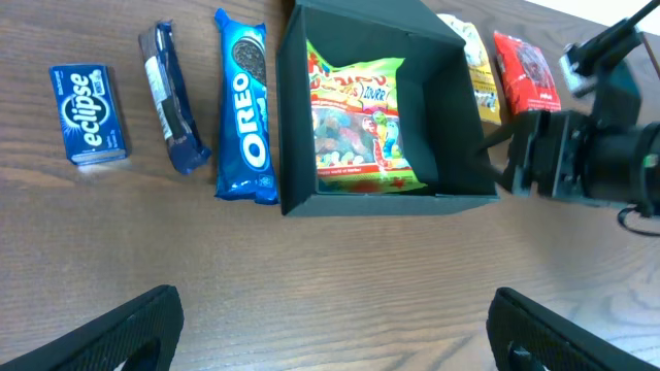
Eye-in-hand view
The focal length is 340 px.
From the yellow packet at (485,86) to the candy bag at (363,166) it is 10 inches.
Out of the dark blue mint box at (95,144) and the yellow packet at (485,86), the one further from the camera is the yellow packet.
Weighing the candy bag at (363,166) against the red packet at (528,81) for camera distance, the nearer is the candy bag.
